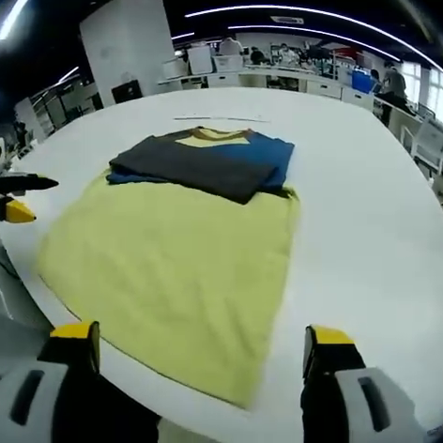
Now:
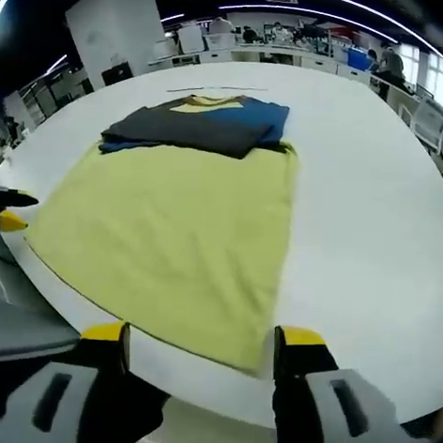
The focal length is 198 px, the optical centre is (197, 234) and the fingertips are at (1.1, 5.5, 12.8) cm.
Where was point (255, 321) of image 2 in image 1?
[249, 364]
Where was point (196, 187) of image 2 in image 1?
[200, 232]
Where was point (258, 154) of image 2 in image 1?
[261, 199]
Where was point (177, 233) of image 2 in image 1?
[180, 277]
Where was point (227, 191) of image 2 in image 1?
[229, 239]
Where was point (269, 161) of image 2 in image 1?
[272, 207]
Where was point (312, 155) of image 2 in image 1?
[314, 196]
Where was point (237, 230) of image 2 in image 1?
[237, 277]
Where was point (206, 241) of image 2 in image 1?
[207, 288]
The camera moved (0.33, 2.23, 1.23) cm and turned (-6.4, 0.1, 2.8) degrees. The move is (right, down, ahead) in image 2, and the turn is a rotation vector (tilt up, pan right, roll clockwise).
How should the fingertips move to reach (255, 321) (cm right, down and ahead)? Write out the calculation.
Same point in image 1: (249, 364)
Lens distortion: too large to triangulate
Depth ≈ 12.0 cm
Right of the camera ≈ 3.9 cm
Down from the camera ≈ 5.8 cm
Offset = (right, down, depth) - fingertips = (3.9, 5.8, 12.0) - (1.1, 5.5, 12.8) = (2.8, 0.3, -0.8) cm
Is that point where the fingertips would close? maybe
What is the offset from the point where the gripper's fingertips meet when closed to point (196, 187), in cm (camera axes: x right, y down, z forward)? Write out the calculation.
Same point in image 1: (200, 232)
Lens distortion: small
With the camera's turn undone = (200, 232) rotated by (6.4, -0.1, -2.8) degrees = (199, 210)
Disparity in y = 210 - 187 = 23 px
Pixels from centre = 210 - 234 = -24 px
Depth = (focal length * move down - pixels from centre * move ahead) / disparity = (198 * 2.23 - (-24) * 1.23) / 23 = (441.54 - (-29.52)) / 23 = 471.06 / 23 = 20.5 cm
Right of the camera = (x - centre x) * depth / focal length = (196 - 197) * 20.5 / 198 = -0.1 cm
Down from the camera = (y - centre y) * depth / focal length = (187 - 234) * 20.5 / 198 = -4.9 cm
Offset = (right, down, depth) - fingertips = (-0.1, -4.9, 20.5) - (1.1, 5.5, 12.8) = (-1.2, -10.4, 7.7) cm
Is that point where the fingertips would close? no
